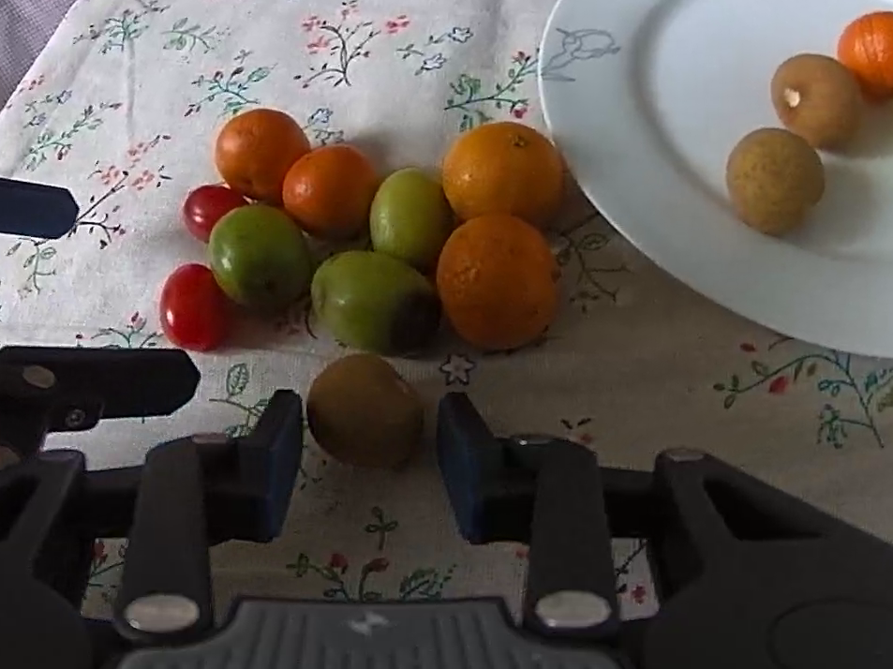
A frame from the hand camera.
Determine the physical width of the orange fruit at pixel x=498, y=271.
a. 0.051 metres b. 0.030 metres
b
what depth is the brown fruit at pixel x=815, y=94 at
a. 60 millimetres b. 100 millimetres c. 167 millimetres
c
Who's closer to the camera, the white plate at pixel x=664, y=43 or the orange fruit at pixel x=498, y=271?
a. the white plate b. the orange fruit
b
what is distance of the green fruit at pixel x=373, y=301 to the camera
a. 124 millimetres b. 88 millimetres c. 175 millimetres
c
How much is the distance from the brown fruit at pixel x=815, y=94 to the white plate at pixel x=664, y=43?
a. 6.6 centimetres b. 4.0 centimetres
a
